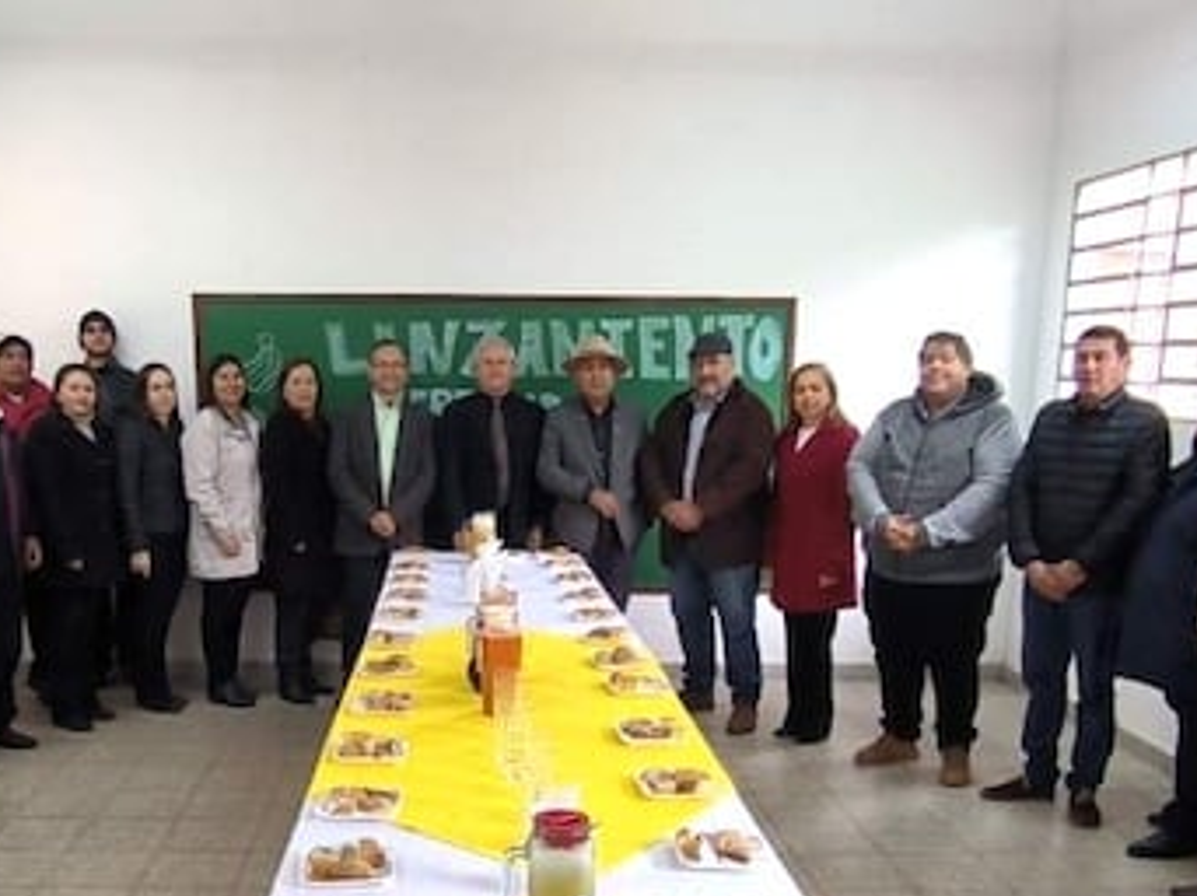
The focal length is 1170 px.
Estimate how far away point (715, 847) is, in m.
1.753
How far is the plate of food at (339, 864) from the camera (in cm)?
169.2
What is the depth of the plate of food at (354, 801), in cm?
193.7
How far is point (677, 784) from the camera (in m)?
2.018
